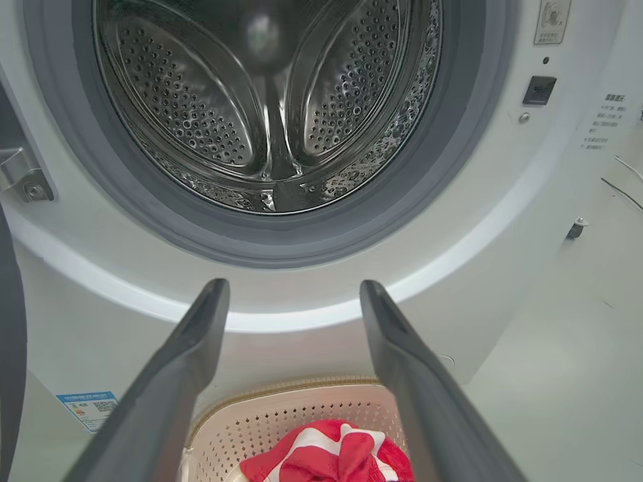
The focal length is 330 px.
**Question:** Compare the depth of point column 222, row 272 and point column 392, row 361. Which is farther? Use a full sentence.
**Answer:** Looking at point column 222, row 272 and point column 392, row 361, the one further back is point column 222, row 272.

**Question:** the depth at point column 376, row 234? Use a full sentence.
**Answer:** From where the picture was taken, point column 376, row 234 is about 31.3 cm away.

**Question:** Say which is nearer to the lens: point column 467, row 294 or point column 151, row 290. Use a full sentence.
**Answer:** Checking point column 467, row 294 against point column 151, row 290, the one with less depth is point column 151, row 290.

**Question:** What depth does the camera see point column 529, row 98 at? Use a full sentence.
**Answer:** Point column 529, row 98 has a depth from the camera of 25.9 cm.

**Question:** distance from point column 467, row 294 to point column 222, row 272? Use a full sentence.
**Answer:** The distance separating point column 467, row 294 and point column 222, row 272 is roughly 26.2 cm.

